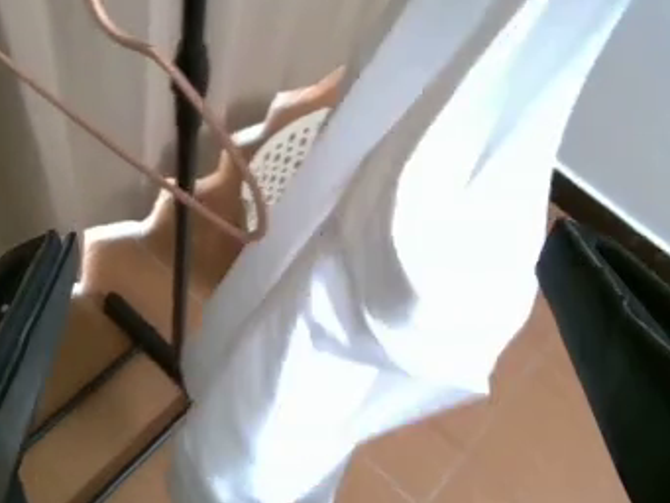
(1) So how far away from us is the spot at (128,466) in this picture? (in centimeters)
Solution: 110.7
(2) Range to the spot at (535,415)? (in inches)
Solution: 54.1
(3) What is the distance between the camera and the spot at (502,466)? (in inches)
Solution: 51.1
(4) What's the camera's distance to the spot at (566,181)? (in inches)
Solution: 63.9
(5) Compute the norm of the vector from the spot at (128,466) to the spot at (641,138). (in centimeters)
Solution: 123.3
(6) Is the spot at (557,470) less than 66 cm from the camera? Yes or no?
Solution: no
